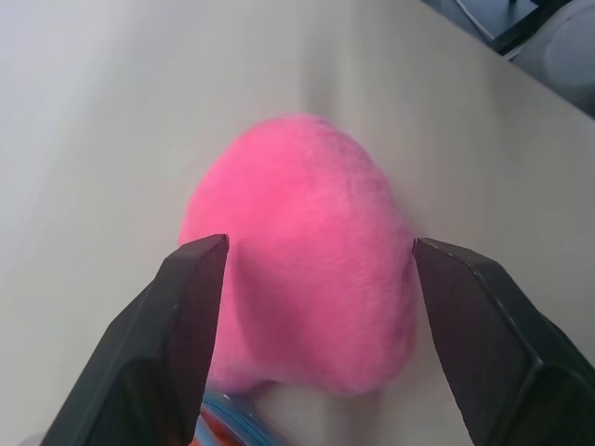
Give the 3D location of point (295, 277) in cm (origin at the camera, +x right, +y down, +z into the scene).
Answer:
(-0.1, 1.3, 9.2)

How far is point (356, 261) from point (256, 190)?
0.118ft

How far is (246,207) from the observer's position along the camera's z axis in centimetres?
10.4

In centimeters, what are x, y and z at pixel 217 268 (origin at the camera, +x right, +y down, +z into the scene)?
(-1.8, 1.0, 8.3)

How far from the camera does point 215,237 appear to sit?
0.289 ft

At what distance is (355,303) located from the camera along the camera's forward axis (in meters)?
0.086

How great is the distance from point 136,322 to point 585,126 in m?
0.188

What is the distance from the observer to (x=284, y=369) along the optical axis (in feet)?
0.325

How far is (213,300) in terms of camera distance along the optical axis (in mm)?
80

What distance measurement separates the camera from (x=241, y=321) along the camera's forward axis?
0.101 m

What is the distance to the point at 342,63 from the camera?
210 millimetres

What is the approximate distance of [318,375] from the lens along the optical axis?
3.67 inches

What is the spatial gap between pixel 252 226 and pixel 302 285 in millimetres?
22

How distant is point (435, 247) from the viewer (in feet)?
0.270

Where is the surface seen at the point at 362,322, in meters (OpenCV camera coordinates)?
(0.015, 0.023, 0.086)

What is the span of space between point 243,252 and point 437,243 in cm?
5.0

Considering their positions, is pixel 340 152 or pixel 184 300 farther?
pixel 340 152

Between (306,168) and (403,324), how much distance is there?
47mm

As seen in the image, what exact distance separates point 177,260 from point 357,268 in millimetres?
41

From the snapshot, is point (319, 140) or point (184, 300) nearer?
point (184, 300)

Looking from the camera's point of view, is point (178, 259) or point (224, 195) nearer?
point (178, 259)
